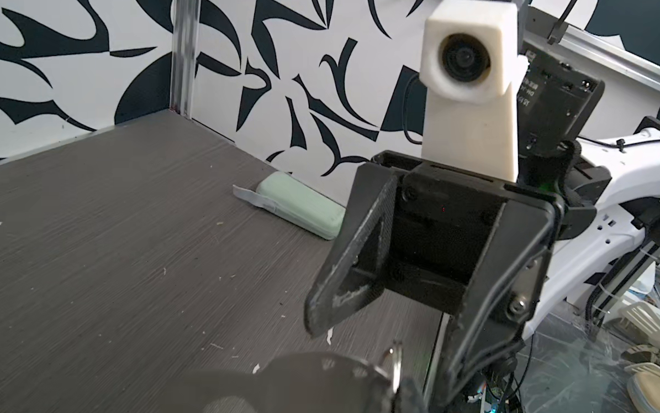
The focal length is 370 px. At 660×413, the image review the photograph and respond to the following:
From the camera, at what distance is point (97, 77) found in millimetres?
762

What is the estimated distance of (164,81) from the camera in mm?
901

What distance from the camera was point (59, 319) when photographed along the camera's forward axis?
491 mm

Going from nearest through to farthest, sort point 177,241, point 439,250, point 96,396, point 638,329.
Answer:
1. point 439,250
2. point 96,396
3. point 177,241
4. point 638,329

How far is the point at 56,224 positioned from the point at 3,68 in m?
0.24

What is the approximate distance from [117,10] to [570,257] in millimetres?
840

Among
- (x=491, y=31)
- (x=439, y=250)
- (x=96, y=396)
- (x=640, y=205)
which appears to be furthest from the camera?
(x=96, y=396)

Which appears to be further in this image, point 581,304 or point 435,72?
point 581,304

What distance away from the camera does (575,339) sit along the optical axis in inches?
25.63

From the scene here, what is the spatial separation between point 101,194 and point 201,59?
0.39m

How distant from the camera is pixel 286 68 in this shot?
0.81 meters

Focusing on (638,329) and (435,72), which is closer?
(435,72)

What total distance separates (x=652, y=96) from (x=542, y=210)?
23.37 inches

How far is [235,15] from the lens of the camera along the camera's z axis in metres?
0.81

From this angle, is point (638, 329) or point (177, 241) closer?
point (177, 241)

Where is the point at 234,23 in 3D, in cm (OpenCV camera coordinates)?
(-19.5, -36.6, 81.8)

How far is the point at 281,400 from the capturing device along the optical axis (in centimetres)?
47.1

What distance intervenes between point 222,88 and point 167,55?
0.414 ft

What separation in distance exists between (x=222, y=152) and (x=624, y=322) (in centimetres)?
90.4

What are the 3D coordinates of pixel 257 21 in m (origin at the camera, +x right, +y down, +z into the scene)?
(-0.144, -0.362, 0.792)

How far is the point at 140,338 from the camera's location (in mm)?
494

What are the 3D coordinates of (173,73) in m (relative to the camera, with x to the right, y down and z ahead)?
(-0.347, -0.288, 0.910)

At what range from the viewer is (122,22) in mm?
753
